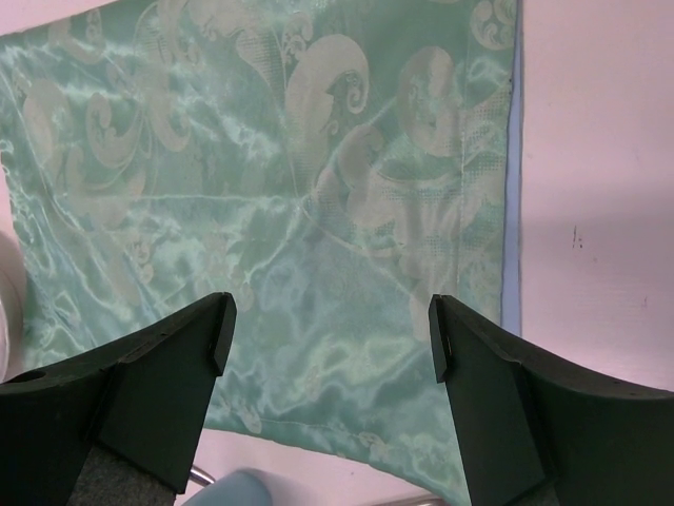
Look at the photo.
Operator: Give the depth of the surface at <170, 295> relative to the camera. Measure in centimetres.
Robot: 38.9 centimetres.
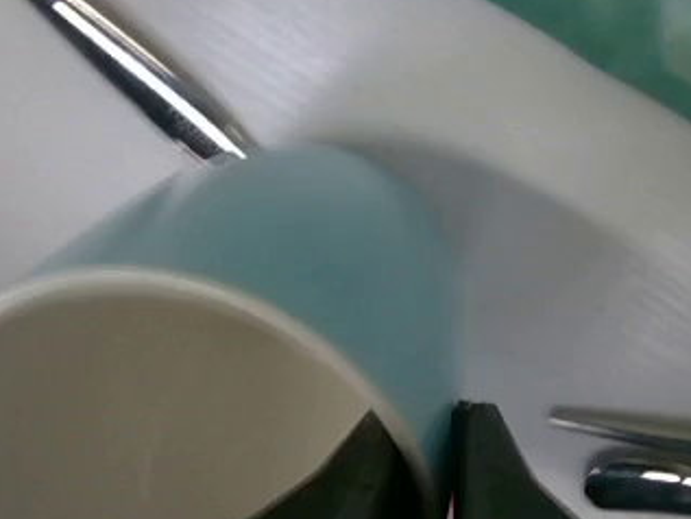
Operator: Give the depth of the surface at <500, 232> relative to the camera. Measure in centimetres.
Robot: 20.6 centimetres.
